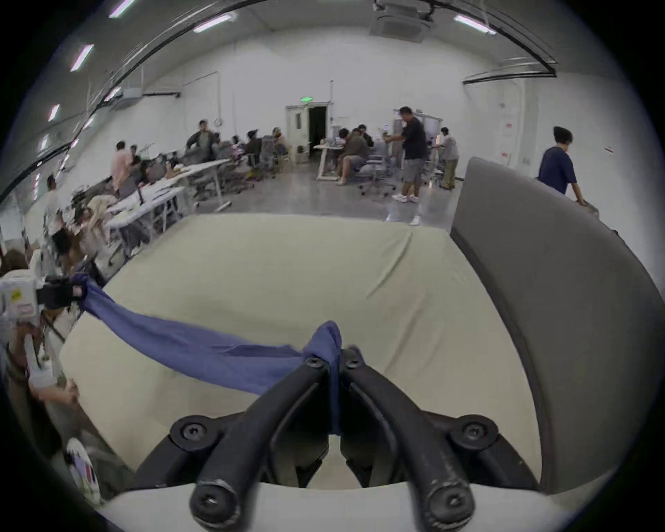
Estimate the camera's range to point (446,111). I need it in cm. Somewhere near 446.1 centimeters.
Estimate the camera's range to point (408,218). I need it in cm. Somewhere near 255.3 centimeters.
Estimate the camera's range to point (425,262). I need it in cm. Somewhere near 84.4 centimeters.
